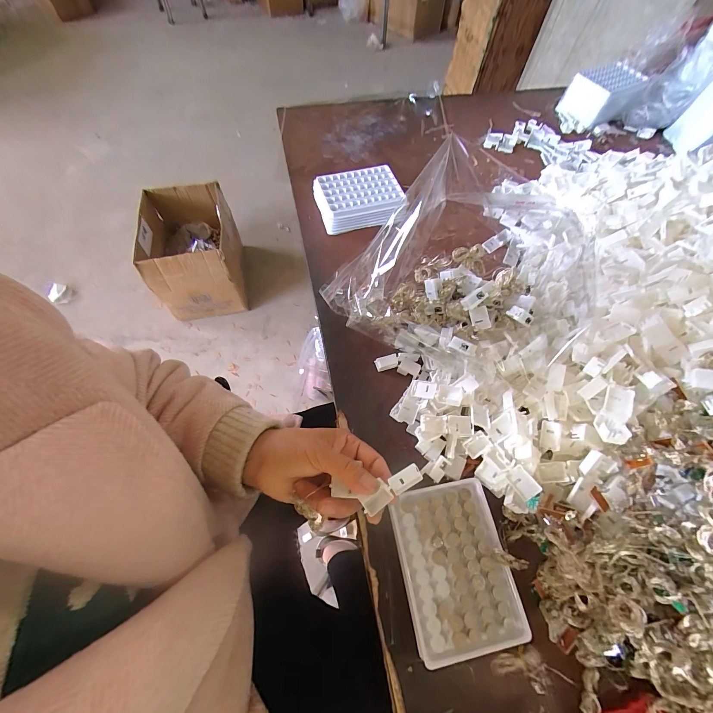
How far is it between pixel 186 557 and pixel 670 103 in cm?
106.3

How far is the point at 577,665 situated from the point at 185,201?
4.889 ft

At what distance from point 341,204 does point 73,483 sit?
0.443m

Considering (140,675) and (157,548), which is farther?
(157,548)

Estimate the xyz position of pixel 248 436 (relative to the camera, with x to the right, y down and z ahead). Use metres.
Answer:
(-0.101, 0.074, 0.290)

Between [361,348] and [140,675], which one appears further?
[361,348]

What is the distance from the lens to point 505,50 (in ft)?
3.353

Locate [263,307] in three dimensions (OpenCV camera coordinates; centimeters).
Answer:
(-38.2, -20.3, 128.0)

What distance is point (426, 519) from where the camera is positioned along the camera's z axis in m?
0.300

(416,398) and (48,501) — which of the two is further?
(416,398)

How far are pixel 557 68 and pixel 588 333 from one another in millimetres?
1172

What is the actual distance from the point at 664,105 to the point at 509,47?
2.173 feet

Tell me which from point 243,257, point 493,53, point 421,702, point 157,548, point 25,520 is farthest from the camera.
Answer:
point 243,257

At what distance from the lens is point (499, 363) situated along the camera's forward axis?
0.343 metres

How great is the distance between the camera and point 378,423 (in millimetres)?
360

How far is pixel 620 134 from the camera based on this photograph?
651 millimetres

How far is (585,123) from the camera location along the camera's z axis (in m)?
0.641

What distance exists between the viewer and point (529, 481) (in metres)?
0.282

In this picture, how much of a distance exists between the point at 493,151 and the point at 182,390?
0.676m

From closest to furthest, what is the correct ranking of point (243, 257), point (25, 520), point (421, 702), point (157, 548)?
point (25, 520) < point (157, 548) < point (421, 702) < point (243, 257)

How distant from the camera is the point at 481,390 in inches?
13.83

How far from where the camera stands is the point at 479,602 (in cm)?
27.3

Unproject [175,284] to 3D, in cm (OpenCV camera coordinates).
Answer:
(-61.0, -24.4, 105.0)
